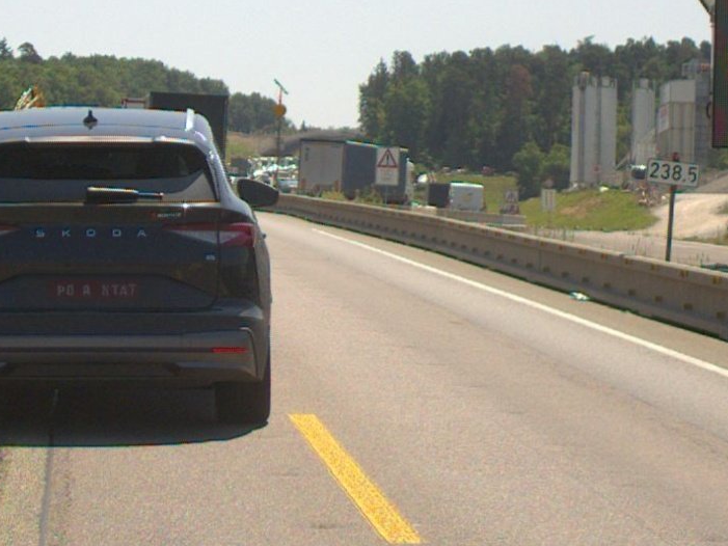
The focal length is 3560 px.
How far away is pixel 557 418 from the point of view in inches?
729

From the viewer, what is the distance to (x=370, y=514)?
13802 mm

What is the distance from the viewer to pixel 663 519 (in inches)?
548

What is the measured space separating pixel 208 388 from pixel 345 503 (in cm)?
259

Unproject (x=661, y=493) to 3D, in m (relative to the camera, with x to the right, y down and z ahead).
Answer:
(1.23, 0.91, 14.88)

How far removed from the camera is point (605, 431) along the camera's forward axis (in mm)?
17972

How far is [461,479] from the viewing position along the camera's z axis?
15201 mm

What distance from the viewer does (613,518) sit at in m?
14.0

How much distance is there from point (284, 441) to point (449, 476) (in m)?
1.67

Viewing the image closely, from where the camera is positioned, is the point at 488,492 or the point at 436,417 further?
the point at 436,417

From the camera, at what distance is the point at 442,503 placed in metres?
14.3

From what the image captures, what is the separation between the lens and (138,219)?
54.3 ft

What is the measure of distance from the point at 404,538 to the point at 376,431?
4.49 metres

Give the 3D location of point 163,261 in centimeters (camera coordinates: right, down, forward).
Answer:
(-93, -5, 1644)

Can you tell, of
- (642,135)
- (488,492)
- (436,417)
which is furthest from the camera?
(642,135)

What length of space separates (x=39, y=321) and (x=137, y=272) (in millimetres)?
508

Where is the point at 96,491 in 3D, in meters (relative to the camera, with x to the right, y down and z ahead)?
(-1.10, 0.89, 14.62)

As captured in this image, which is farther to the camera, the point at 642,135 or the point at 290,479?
the point at 642,135

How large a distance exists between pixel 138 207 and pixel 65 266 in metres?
0.49

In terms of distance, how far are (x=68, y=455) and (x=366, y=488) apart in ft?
6.37

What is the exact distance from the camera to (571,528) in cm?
1354

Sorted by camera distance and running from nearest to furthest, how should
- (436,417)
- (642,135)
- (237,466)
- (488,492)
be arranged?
(488,492) → (237,466) → (436,417) → (642,135)

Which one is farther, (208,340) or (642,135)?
(642,135)
